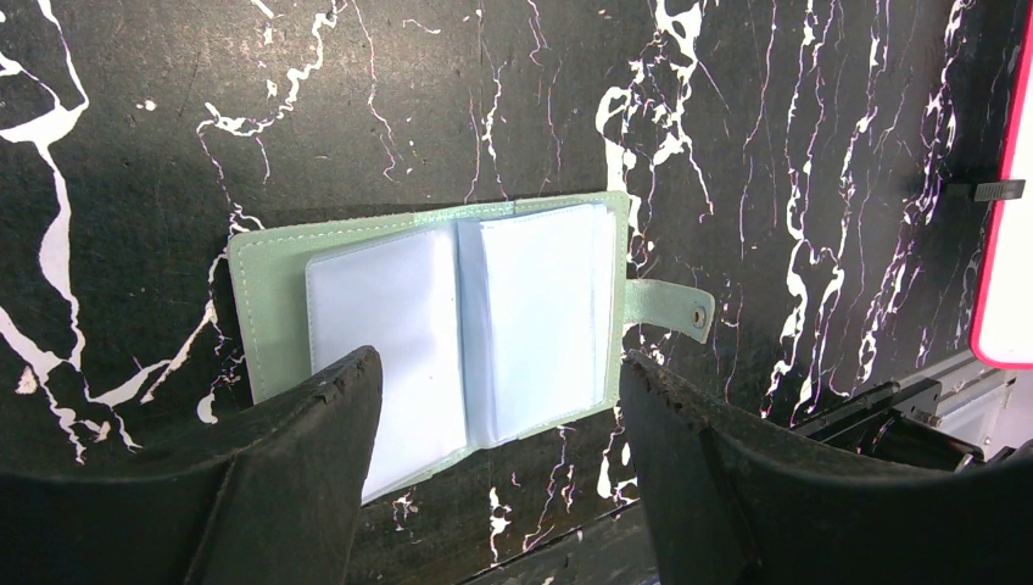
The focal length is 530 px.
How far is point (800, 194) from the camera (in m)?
0.300
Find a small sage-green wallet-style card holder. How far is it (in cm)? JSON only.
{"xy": [485, 293], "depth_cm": 19.9}
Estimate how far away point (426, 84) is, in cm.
17.8
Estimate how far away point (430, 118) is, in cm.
18.1
